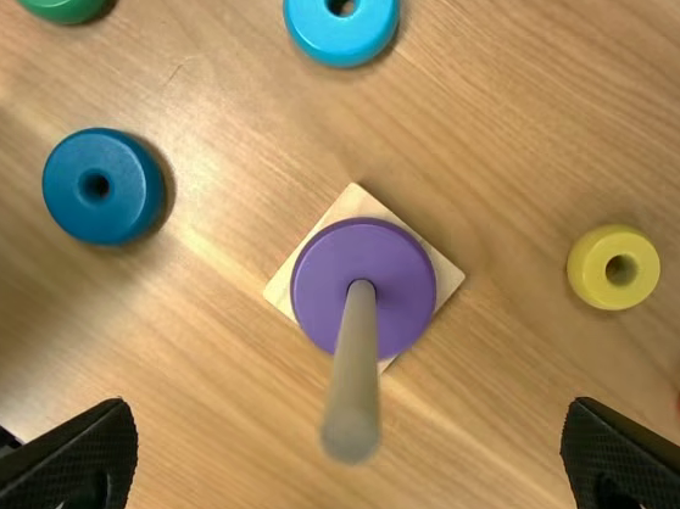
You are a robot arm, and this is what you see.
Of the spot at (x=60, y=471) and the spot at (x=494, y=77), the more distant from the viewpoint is the spot at (x=494, y=77).
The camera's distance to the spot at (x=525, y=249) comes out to 11.0 in.
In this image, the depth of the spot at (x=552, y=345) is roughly 11.3 in.
